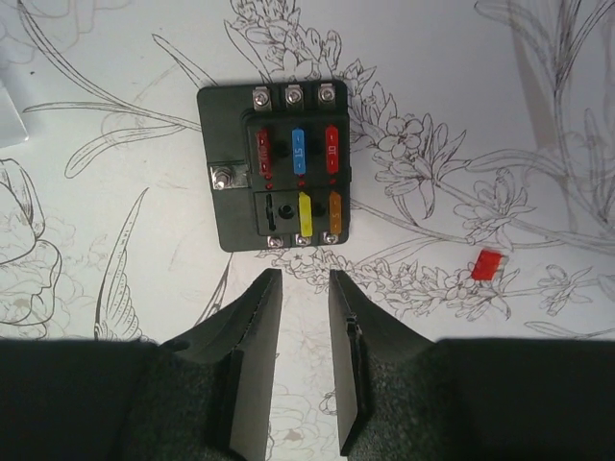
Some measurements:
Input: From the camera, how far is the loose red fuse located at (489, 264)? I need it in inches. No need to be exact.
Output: 9 inches.
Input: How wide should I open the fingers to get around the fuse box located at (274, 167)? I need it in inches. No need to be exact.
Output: 3 inches.
